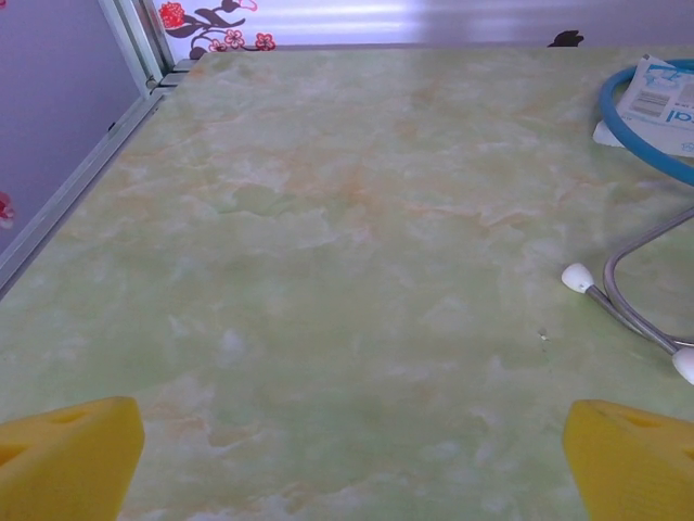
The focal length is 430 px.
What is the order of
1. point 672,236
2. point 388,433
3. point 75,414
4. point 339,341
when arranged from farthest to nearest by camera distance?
point 672,236, point 339,341, point 388,433, point 75,414

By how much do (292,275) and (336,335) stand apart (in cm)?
4.4

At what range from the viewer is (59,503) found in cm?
7.0

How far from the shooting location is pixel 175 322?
20.4 cm

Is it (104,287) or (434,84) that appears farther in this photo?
(434,84)

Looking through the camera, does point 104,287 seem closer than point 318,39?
Yes

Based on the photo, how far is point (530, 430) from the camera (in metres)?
0.159

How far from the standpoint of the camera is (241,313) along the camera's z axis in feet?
0.672

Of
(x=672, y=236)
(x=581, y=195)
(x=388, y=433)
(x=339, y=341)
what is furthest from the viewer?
(x=581, y=195)

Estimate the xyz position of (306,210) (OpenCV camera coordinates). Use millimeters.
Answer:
(-24, -29, 250)

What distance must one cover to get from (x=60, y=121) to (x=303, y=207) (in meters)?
0.247

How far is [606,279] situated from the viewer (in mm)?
188

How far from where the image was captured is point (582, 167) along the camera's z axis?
0.843 ft

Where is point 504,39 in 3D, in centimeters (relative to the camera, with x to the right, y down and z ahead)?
(14.5, -20.2, 38.7)

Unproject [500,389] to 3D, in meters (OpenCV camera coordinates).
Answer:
(0.062, 0.052, 0.171)

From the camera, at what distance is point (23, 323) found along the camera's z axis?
21.0 cm

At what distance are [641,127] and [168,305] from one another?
0.298 metres

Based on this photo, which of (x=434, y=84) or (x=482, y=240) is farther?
(x=434, y=84)

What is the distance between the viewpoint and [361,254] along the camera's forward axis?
22.4cm

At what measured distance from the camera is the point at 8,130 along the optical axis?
30.5cm

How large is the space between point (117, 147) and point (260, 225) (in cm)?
17.7

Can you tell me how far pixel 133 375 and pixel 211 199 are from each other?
0.117 meters

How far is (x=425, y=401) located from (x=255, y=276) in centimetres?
10.5
